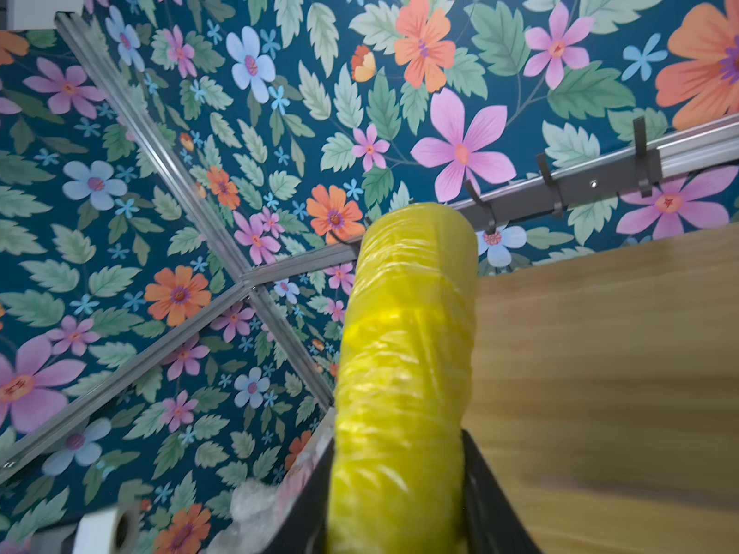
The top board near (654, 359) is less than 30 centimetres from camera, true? yes
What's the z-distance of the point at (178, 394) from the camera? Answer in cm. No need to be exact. about 68 centimetres
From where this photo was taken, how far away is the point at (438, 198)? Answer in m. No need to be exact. about 0.43 metres
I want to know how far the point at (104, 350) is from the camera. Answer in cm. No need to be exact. about 61 centimetres
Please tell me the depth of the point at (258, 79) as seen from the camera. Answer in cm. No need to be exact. about 46 centimetres
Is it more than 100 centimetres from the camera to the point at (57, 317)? no
